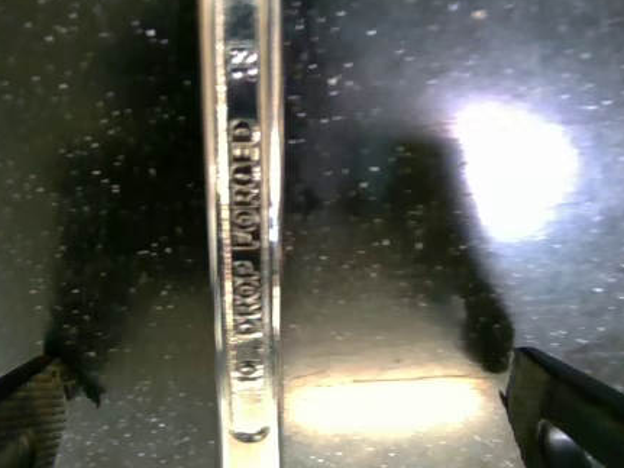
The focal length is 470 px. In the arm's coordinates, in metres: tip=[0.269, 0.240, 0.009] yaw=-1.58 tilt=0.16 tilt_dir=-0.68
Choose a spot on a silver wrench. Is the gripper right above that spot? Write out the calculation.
Silver wrench: pixel (242, 207)
Going straight down, the gripper lands at: (274, 378)
Offset right in the picture: about -0.005 m
Offset up in the picture: about 0.037 m
Picture right, in the arm's axes = (cos(yaw), sin(yaw)) = (cos(-1.58), sin(-1.58)) = (-0.009, -1.000)
Picture up, in the arm's axes = (-sin(yaw), cos(yaw)) = (1.000, -0.009)
Move = offset right * picture right + offset up * picture up = -0.005 * (-0.009, -1.000) + 0.037 * (1.000, -0.009) = (0.037, 0.005) m
Goal = tip + move = (0.269, 0.240) + (0.037, 0.005) = (0.306, 0.245) m
Length of the move = sqrt(0.037^2 + 0.005^2) = 0.037 m
Lined up (within 0.02 m)? 0.037 >= 0.02, so no
